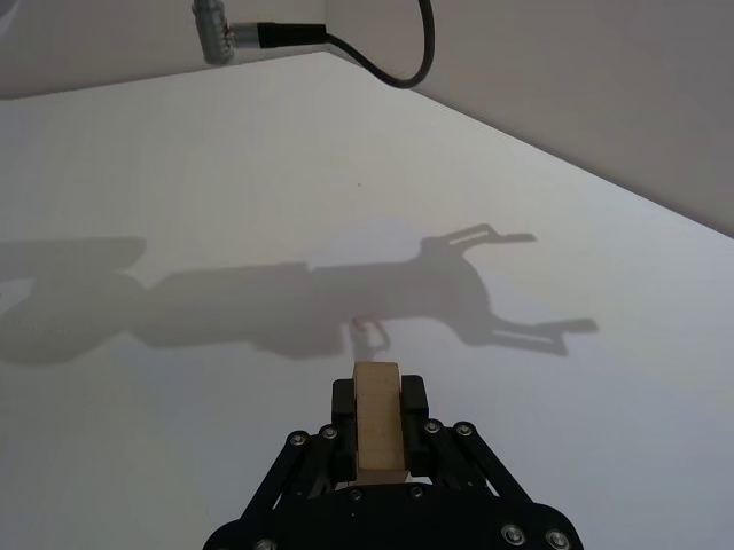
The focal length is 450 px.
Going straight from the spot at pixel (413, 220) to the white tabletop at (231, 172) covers 6.7 inches.
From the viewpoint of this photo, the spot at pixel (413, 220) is 13.9 inches away.
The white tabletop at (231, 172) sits 15.7 inches from the camera.
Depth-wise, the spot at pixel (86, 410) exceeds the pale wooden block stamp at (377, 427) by 2.5 inches.
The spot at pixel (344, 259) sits 12.3 inches from the camera.
